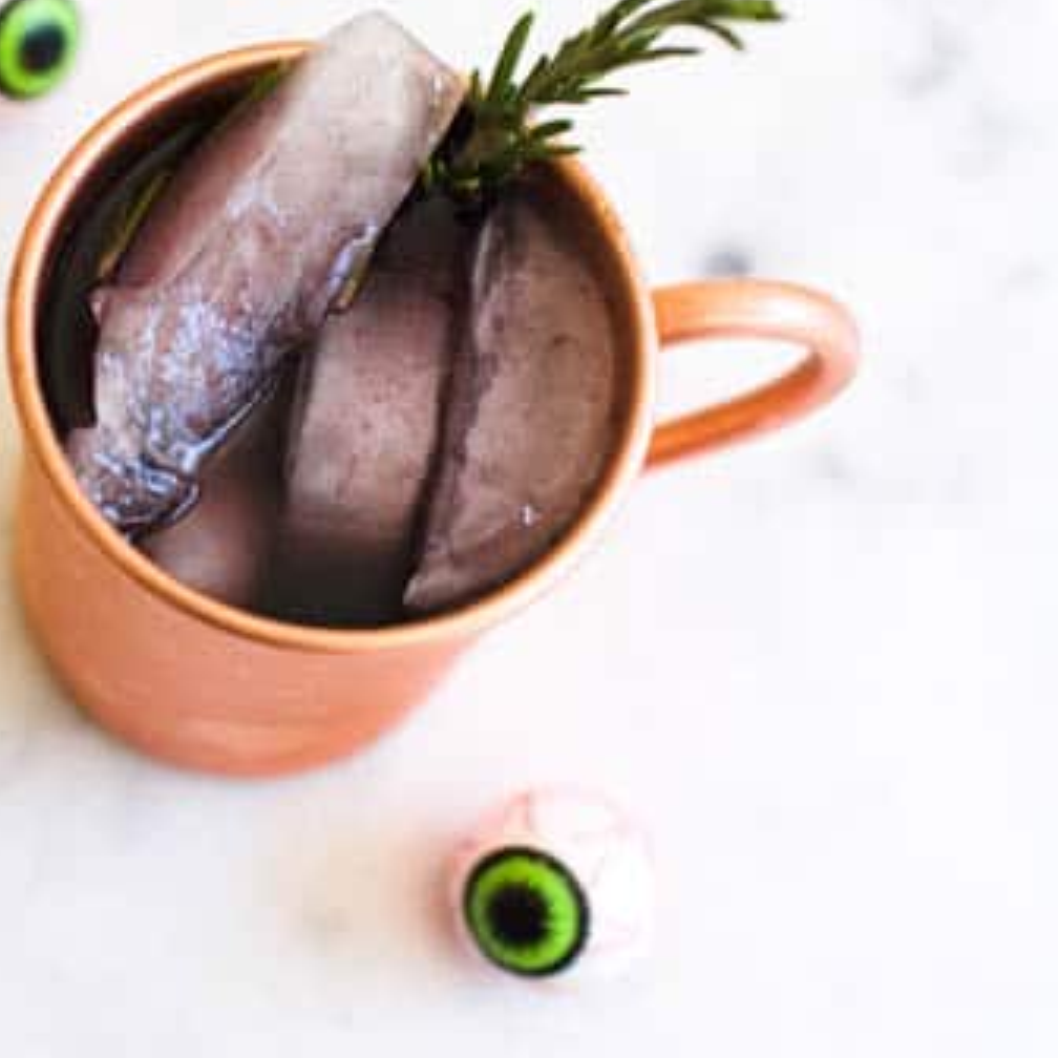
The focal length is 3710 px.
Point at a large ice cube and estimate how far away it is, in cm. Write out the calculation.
Pixel: (250, 259)
Edges: (92, 499), (407, 33)
Apparent size = √((407 - 92)² + (499 - 33)²) = 562 px
True size ≈ 7.7 cm
Distance from the camera = focal length × true size / apparent size = 3710 × 7.7 / 562 = 50.8 cm
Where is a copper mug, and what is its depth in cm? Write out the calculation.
Pixel: (300, 669)
Edges: (29, 612), (823, 297)
Apparent size = √((823 - 29)² + (612 - 297)²) = 854 px
True size ≈ 11.9 cm
Distance from the camera = focal length × true size / apparent size = 3710 × 11.9 / 854 = 51.7 cm
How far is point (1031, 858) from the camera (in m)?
0.589
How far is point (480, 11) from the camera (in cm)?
61.9
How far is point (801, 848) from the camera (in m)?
0.586
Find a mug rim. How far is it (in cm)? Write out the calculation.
Pixel: (234, 615)
Edges: (14, 262), (606, 514)
Apparent size = √((606 - 14)² + (514 - 262)²) = 643 px
True size ≈ 8.6 cm
Distance from the camera = focal length × true size / apparent size = 3710 × 8.6 / 643 = 49.6 cm
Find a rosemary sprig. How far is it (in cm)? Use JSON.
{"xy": [577, 80], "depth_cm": 50.5}
